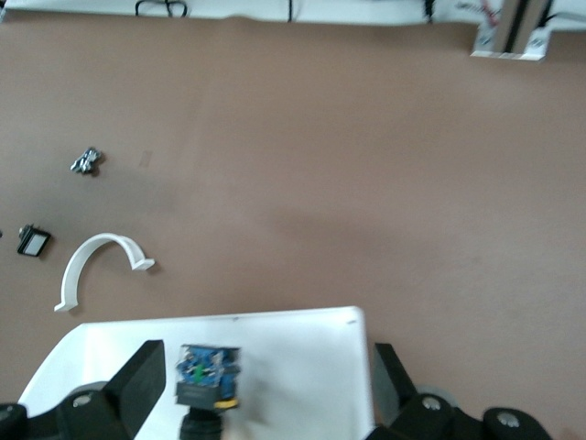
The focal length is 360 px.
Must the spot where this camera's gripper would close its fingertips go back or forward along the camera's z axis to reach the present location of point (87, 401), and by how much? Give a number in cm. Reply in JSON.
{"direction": "back", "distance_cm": 5.8}

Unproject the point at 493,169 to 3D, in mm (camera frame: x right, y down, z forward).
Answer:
(242, -64, 429)

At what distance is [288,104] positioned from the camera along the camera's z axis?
55.3cm

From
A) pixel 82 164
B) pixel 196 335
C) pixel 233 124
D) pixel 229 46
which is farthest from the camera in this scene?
pixel 82 164

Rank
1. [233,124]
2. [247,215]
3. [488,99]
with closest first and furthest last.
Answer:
[488,99], [247,215], [233,124]

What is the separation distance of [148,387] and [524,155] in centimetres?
46.0

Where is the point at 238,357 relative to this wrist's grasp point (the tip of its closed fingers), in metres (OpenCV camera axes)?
(-0.032, 0.043, 0.103)

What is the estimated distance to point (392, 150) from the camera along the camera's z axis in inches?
18.84

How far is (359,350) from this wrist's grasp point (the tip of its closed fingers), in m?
0.10

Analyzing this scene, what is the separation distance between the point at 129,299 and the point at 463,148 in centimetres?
54.8

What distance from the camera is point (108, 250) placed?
0.62m

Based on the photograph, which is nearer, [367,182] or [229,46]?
[367,182]

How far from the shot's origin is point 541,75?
43.5 centimetres

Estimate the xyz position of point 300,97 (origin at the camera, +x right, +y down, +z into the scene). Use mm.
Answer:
(8, -192, 548)

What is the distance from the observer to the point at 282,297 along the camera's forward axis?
48.6 cm

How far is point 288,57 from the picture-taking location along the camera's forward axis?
57.4 cm

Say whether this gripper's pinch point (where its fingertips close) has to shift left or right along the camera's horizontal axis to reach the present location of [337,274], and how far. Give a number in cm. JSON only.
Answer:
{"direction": "right", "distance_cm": 6.6}

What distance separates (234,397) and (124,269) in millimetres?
419

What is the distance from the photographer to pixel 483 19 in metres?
0.47

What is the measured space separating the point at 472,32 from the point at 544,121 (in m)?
0.16

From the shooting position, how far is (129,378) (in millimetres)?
119

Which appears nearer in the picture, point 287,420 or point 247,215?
point 287,420

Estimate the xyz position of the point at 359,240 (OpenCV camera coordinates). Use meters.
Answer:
(0.084, 0.025, 0.467)

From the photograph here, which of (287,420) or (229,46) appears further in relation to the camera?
(229,46)

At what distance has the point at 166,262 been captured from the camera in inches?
22.33

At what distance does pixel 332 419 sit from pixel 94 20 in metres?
0.92

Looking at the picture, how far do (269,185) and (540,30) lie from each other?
40.2 cm
